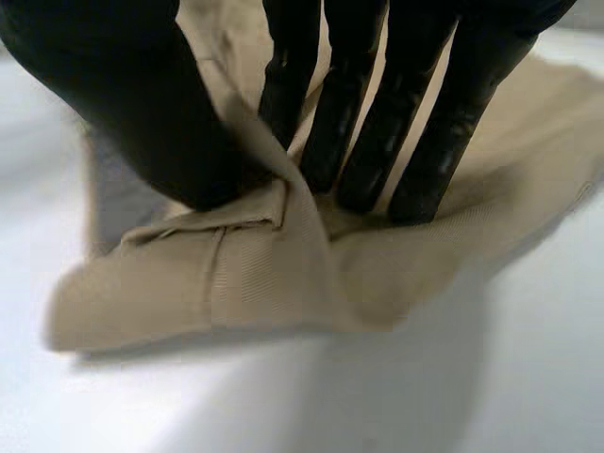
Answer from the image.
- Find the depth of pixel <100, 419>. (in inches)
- About 8.0 in.
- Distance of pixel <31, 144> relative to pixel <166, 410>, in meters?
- About 0.311 m.
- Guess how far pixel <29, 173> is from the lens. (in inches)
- About 13.4 in.
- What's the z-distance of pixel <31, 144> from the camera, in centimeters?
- About 36.6 cm.
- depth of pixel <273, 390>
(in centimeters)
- About 20.6 cm.
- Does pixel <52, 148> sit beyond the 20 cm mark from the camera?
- Yes.
